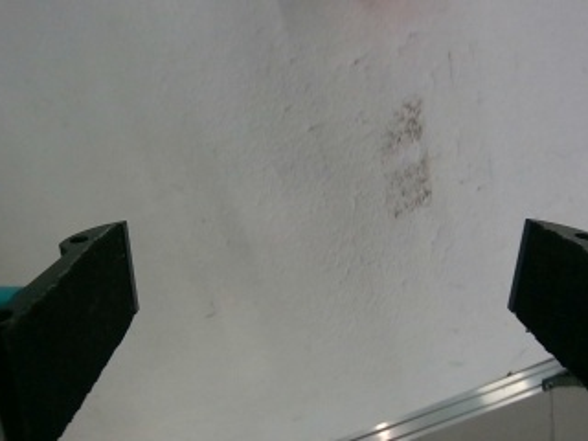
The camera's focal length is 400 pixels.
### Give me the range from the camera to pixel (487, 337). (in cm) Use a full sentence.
The estimated depth of pixel (487, 337) from the camera is 23.4 cm.

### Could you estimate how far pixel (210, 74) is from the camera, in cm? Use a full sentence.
The camera sees pixel (210, 74) at a depth of 16.2 cm.

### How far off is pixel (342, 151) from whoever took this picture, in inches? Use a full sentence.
Seen from the camera, pixel (342, 151) lies at a depth of 7.2 in.

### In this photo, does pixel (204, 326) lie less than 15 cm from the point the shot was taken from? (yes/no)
No

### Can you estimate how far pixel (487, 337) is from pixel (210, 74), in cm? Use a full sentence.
The actual distance between pixel (210, 74) and pixel (487, 337) is close to 20.7 cm.

